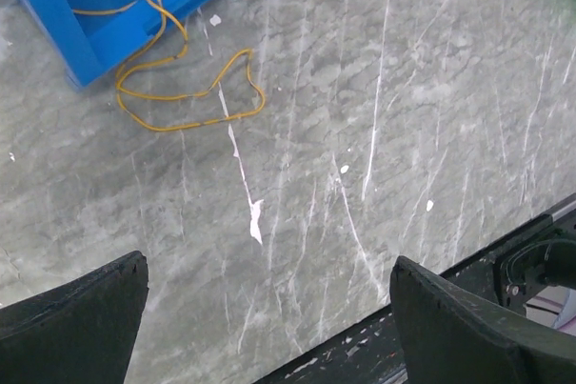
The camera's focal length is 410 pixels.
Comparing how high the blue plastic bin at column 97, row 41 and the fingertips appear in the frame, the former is higher.
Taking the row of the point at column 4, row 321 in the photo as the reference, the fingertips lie above it.
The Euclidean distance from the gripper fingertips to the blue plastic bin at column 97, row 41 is 12 centimeters.
